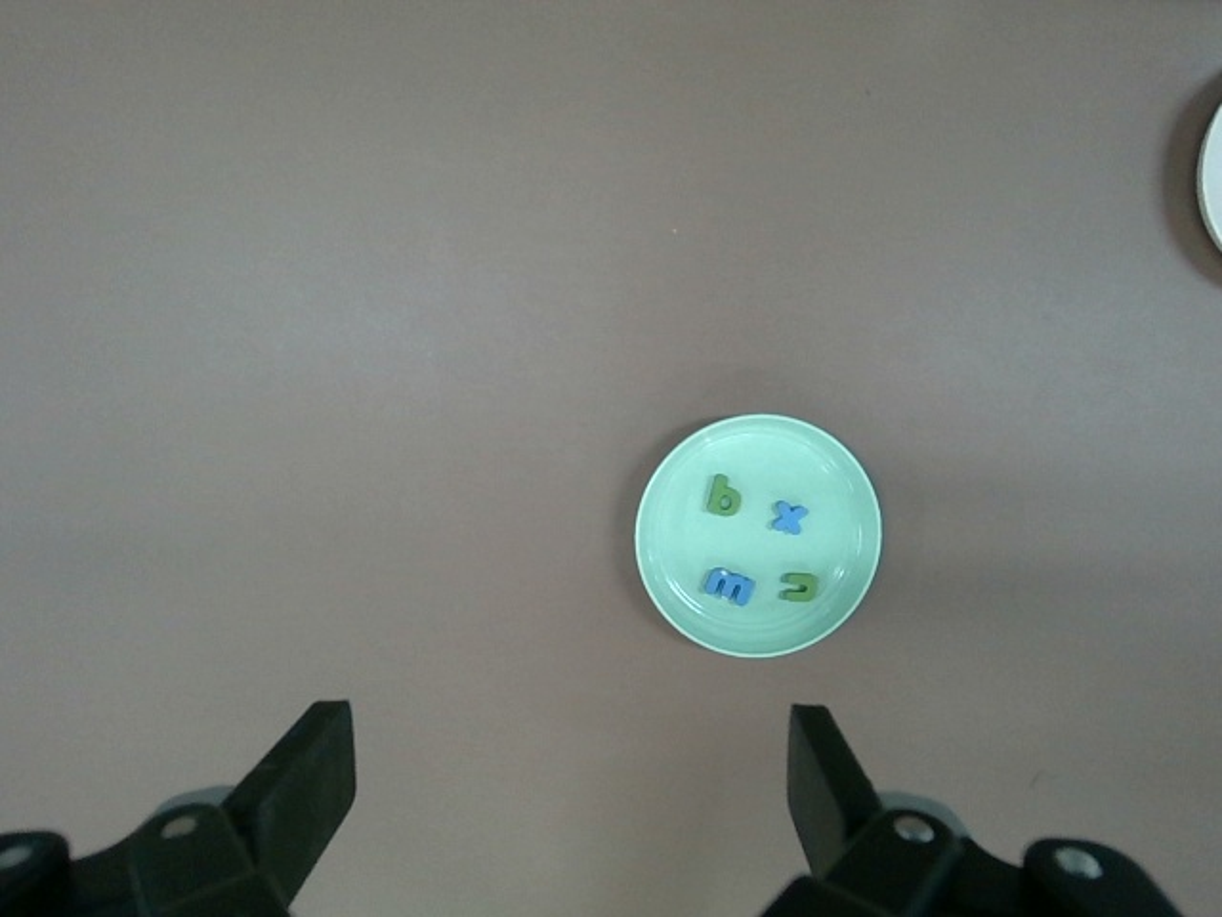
**In the real world, how wide is the green plate?**
Approximately 0.199 m.

**depth from camera for the green plate**
Maybe 0.619 m.

